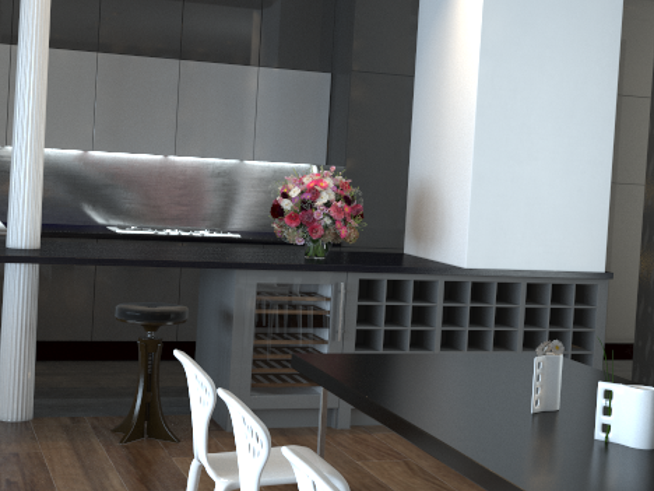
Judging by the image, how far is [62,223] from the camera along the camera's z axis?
9465 mm

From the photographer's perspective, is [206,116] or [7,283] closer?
[7,283]

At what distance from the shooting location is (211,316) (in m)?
7.32

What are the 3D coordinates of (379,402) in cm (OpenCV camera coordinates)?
(18, 52, 413)

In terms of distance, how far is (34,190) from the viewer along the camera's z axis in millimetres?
6810

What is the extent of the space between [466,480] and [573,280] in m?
1.87

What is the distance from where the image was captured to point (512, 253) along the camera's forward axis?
727 centimetres

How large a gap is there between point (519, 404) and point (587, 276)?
133 inches

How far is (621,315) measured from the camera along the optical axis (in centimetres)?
1013

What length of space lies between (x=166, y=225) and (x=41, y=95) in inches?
111

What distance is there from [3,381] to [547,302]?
10.3ft

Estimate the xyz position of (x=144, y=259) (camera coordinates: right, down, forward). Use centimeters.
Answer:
(-95, 7, 660)

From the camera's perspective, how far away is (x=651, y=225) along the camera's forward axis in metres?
8.57

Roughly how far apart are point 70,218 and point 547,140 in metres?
3.94

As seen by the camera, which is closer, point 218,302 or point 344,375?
point 344,375

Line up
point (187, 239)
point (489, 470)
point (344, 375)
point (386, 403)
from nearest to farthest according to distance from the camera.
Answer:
point (489, 470) → point (386, 403) → point (344, 375) → point (187, 239)

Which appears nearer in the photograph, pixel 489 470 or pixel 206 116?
pixel 489 470

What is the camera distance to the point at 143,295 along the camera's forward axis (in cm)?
891

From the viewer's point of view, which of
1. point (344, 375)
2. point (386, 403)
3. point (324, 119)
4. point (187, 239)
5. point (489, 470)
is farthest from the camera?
point (324, 119)

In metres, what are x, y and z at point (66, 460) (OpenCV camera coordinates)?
(-1.24, 1.03, 6.08)

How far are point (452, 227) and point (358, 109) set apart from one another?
7.09 ft

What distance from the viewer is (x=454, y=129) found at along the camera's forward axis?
7389mm

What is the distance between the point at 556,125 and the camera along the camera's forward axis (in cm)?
729
